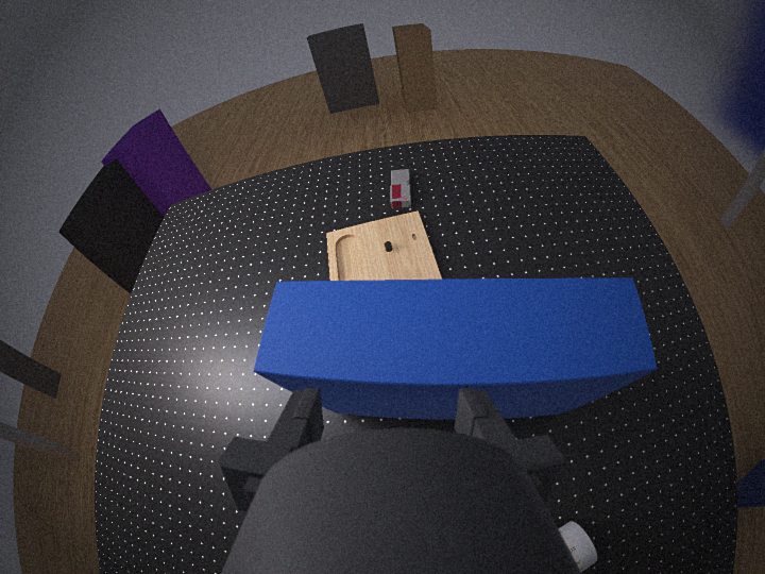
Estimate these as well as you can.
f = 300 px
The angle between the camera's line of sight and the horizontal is 57 deg.
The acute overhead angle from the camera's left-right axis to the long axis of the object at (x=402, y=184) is 88 deg.
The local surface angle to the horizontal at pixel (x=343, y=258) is 1 deg.
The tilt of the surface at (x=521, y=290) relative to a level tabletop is 0 deg.
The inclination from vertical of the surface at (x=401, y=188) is 90 deg.
